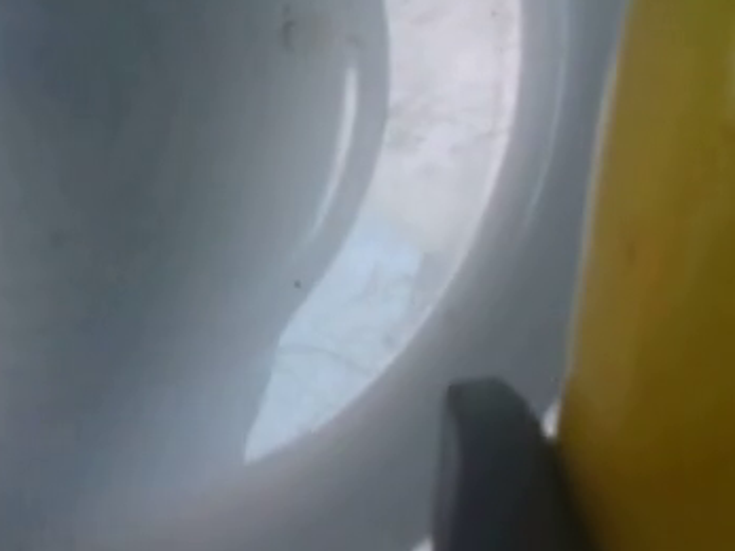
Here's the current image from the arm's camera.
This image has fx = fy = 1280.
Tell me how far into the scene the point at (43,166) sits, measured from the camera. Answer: 18.4 centimetres.
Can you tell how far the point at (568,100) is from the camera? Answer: 19.6 centimetres.
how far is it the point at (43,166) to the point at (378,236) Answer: 5.3 centimetres.
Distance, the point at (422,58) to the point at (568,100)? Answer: 2.3 centimetres.
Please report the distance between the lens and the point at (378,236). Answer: 20.1 centimetres.
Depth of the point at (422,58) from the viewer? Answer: 19.1 centimetres.
